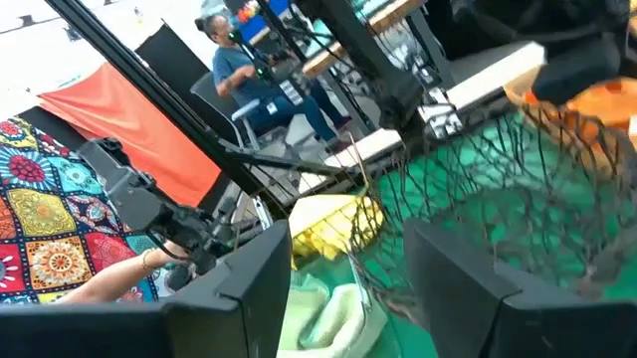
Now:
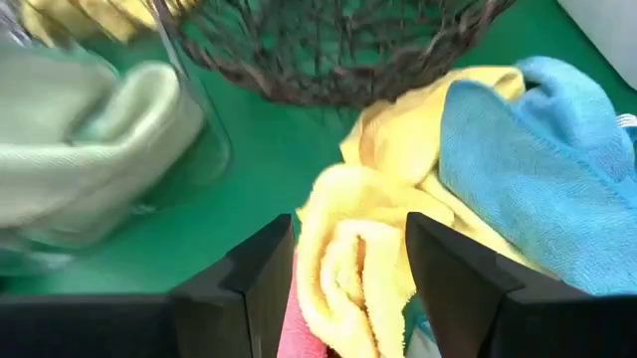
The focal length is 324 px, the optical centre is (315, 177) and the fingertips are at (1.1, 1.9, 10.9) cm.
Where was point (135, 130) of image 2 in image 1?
[337, 338]
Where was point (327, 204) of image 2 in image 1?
out of view
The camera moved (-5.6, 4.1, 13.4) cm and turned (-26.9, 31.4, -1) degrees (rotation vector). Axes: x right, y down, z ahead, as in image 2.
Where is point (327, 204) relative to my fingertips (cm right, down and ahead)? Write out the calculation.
Match in image 1: out of view, so can't triangulate
Estimated depth ~ 20.2 cm
Right of the camera = (x - centre x) * depth / focal length = (327 - 315) * 20.2 / 324 = 0.7 cm
Down from the camera = (y - centre y) * depth / focal length = (204 - 177) * 20.2 / 324 = 1.7 cm
From the fingertips = (right, down, depth) - fingertips = (0.7, 1.7, 20.2) - (1.1, 1.9, 10.9) = (-0.4, -0.2, 9.3) cm
Would closing now pinch that exact spot? no
